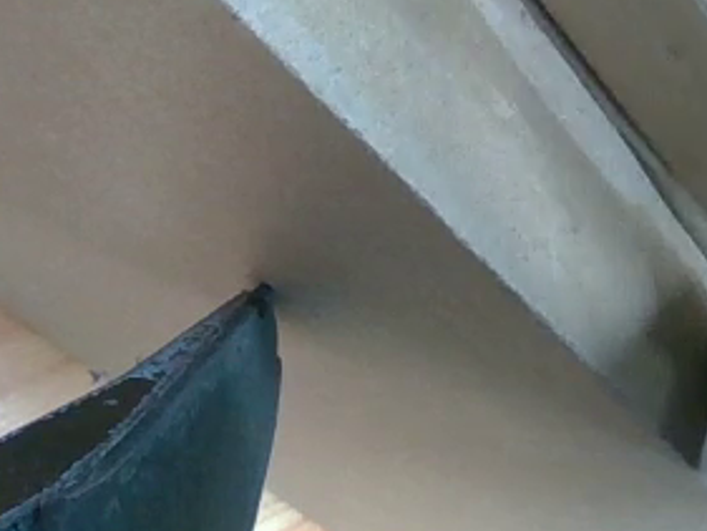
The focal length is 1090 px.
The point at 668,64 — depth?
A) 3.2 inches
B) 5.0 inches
B

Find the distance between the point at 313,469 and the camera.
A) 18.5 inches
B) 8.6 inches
B

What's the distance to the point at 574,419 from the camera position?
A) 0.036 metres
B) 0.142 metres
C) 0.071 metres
B

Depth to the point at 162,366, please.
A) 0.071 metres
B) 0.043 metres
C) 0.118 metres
C

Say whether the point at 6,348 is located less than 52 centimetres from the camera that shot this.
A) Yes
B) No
A

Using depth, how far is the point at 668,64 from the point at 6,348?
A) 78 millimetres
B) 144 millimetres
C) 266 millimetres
B

